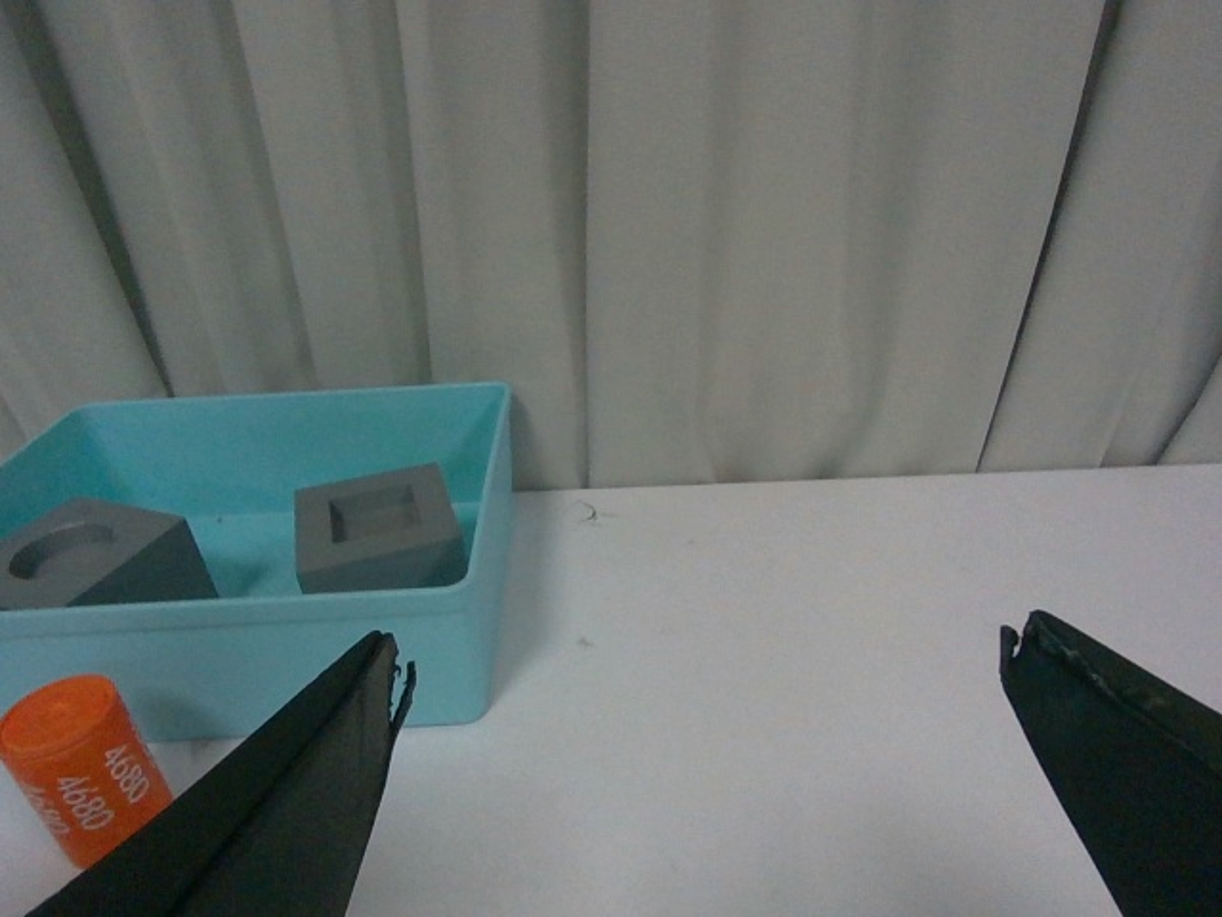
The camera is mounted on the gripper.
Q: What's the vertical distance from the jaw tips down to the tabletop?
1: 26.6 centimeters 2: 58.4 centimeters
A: 1
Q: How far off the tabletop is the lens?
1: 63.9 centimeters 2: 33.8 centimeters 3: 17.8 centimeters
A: 2
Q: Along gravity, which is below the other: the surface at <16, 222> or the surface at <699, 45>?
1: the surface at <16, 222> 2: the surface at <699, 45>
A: 1
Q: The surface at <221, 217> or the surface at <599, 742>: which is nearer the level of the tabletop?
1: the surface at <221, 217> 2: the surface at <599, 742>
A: 2
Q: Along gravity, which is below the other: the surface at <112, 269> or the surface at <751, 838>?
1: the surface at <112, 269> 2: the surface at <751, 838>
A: 2
